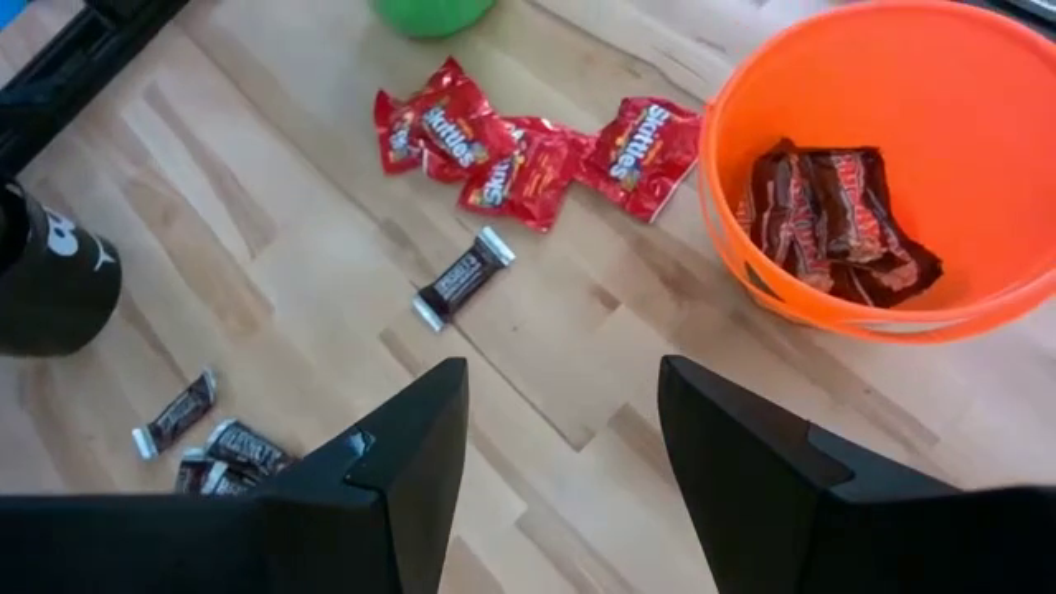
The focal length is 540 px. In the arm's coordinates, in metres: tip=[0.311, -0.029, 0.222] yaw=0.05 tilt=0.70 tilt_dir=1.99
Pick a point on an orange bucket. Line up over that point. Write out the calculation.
Orange bucket: pixel (974, 99)
Going straight down, the gripper lands at: (656, 427)
Error right in the picture ≈ 0.157 m
Error up in the picture ≈ 0.141 m
Picture right, in the arm's axes = (cos(yaw), sin(yaw)) = (cos(0.05), sin(0.05)) = (0.999, 0.050)
Picture up, in the arm's axes = (-sin(yaw), cos(yaw)) = (-0.050, 0.999)
Move = error right × picture right + error up × picture up = 0.157 × (0.999, 0.050) + 0.141 × (-0.050, 0.999) = (0.150, 0.149) m
Goal = tip + move = (0.311, -0.029) + (0.150, 0.149) = (0.461, 0.120) m
Distance to move = √(0.150² + 0.149²) = 0.211 m
Lined up to begin with (within 0.02 m)? 0.211 ≥ 0.02, so no
